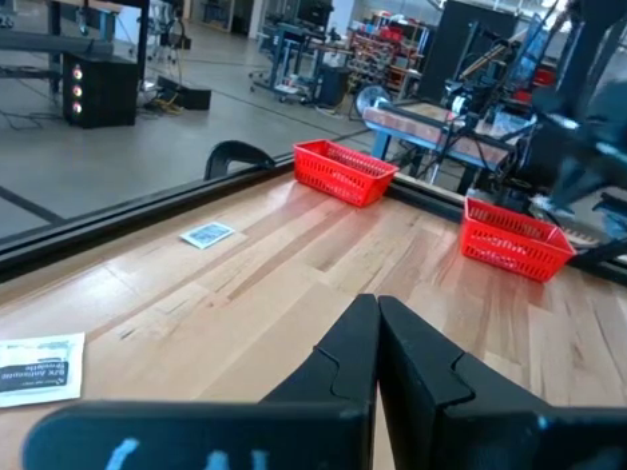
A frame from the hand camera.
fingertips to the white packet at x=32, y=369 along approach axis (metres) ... 0.128
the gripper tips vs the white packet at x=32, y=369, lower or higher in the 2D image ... higher
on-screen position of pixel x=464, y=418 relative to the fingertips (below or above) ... below
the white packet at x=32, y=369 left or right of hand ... left
